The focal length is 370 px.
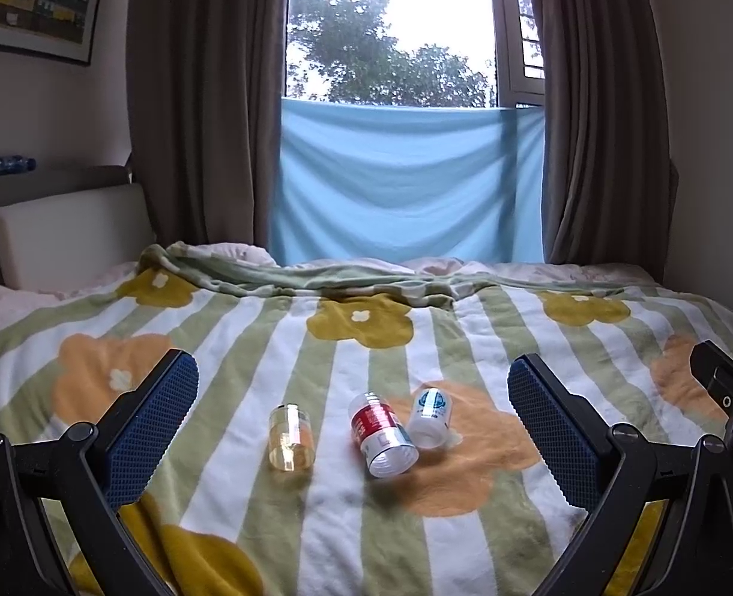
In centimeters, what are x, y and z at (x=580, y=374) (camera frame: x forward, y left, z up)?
(60.5, -40.1, -15.6)

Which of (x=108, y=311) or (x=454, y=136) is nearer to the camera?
(x=108, y=311)

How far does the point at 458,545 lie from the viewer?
329 millimetres

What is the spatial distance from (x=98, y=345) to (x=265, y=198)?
854 mm

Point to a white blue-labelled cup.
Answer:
(430,416)

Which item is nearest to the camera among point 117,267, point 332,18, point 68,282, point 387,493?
point 387,493

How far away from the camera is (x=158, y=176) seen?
3.798 ft

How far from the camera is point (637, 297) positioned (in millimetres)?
845

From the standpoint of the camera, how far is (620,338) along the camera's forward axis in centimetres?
66.3

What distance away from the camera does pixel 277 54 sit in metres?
1.05

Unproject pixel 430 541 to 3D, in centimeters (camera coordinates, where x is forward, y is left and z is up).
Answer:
(34.1, -7.2, -27.2)

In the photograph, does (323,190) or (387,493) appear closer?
(387,493)

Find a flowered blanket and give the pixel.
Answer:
(355, 541)

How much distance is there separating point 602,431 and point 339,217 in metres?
1.38

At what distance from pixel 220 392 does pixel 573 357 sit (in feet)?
2.17

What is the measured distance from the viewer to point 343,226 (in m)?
1.41

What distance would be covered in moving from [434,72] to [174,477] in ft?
4.81

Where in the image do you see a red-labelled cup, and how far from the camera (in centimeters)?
(382, 434), 45.1 centimeters

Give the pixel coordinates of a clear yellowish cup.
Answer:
[290,437]

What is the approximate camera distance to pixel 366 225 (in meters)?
1.41

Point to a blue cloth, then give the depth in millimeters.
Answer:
[409,181], 1343 millimeters

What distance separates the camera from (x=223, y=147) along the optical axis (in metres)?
1.10
